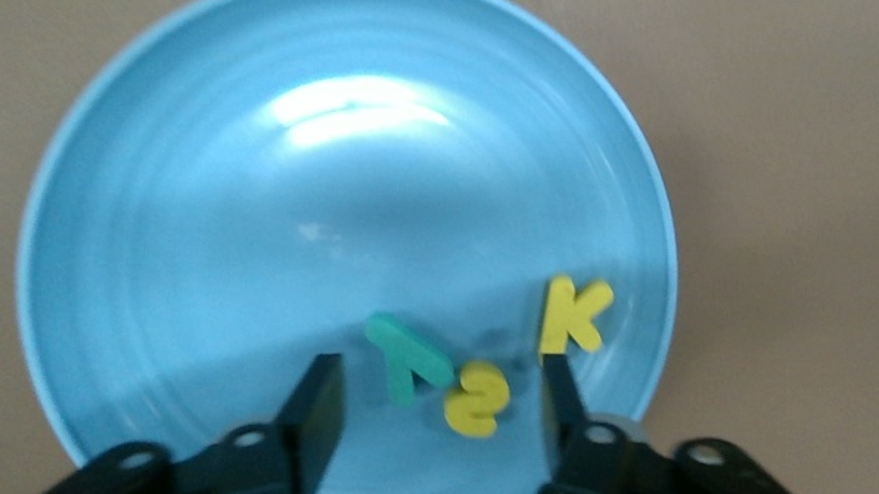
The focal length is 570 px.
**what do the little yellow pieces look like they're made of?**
they look like they're made of foam or soft plastic.

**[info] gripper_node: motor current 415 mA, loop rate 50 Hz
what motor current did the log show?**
415 mA

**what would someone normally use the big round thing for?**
it's normally used for serving or holding food.

**The blue plate located at column 221, row 233: still ahead of the fingertips after they advance 58 mm in the direction they face?**
No.

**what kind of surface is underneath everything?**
it's a plain brownish tan surface, maybe a tabletop.

**I want to point straight at the blue plate located at column 221, row 233. In my camera view, up or down? Reply in plain English.**
Up, in its own frame.

**Is the blue plate located at column 221, row 233 on the gripper's right or left side? Reply in plain English.**
I'd say left.

